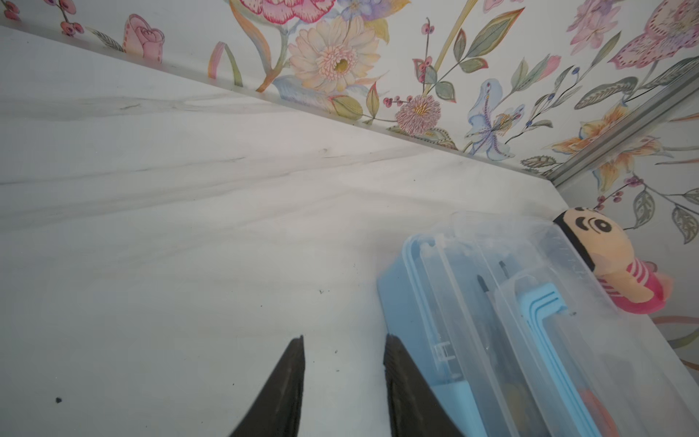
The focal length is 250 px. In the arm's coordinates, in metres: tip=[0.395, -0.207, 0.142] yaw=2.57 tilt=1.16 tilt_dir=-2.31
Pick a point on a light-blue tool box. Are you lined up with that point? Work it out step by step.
Light-blue tool box: at (535, 361)
Spot straight below the gripper: (281, 388)
Gap right in the image ≈ 0.125 m
Gap up in the image ≈ 0.005 m
Image right, in the arm's axes = (cos(yaw), sin(yaw)) = (cos(2.57), sin(2.57)) = (-0.841, 0.541)
Image up, in the arm's axes = (-sin(yaw), cos(yaw)) = (-0.541, -0.841)
Move = gap right × image right + gap up × image up = 0.125 × (-0.841, 0.541) + 0.005 × (-0.541, -0.841) = (-0.108, 0.063) m
Goal = tip + move = (0.395, -0.207) + (-0.108, 0.063) = (0.287, -0.144) m
Distance to move = √((-0.108)² + 0.063²) = 0.125 m
Lined up (within 0.02 m)? 0.125 ≥ 0.02, so no
